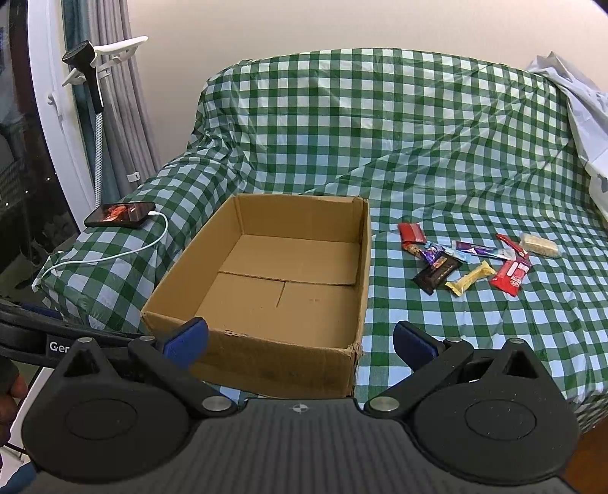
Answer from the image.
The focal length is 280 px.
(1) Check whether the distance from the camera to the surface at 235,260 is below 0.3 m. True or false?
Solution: False
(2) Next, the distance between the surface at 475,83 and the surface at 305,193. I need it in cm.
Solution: 60.3 cm
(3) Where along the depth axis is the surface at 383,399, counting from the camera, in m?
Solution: 0.059 m
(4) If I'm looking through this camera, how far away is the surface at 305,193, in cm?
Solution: 73.3 cm
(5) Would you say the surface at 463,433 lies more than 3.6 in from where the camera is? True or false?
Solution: False
